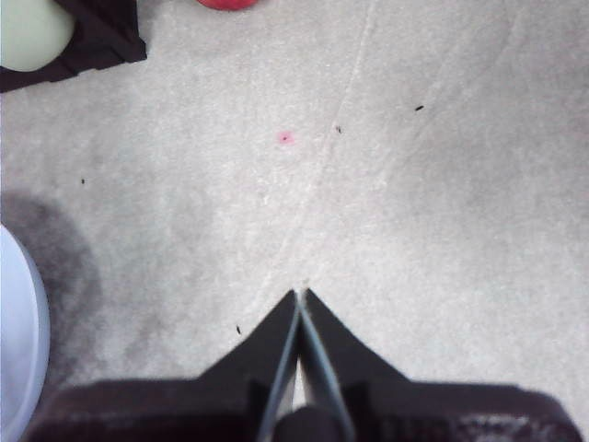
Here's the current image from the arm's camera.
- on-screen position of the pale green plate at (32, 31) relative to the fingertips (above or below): above
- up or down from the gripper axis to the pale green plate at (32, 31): up
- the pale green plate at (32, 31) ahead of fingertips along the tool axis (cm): 15
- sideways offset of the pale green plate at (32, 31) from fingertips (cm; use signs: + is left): 16
